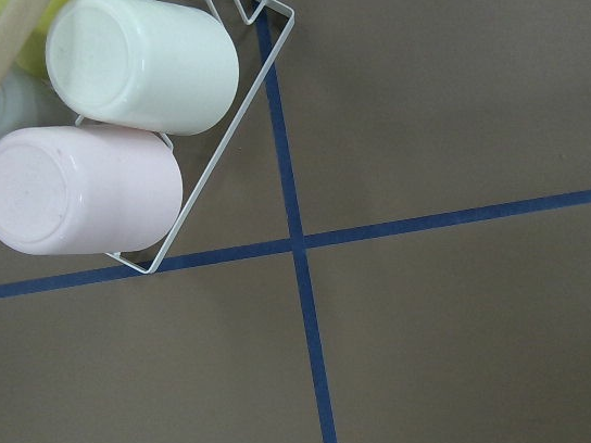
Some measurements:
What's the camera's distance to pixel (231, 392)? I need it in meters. That's 0.371 meters.
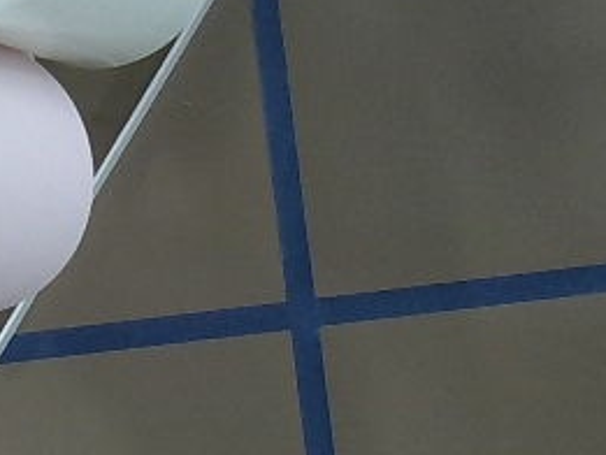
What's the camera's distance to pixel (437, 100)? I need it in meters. That's 0.399 meters.
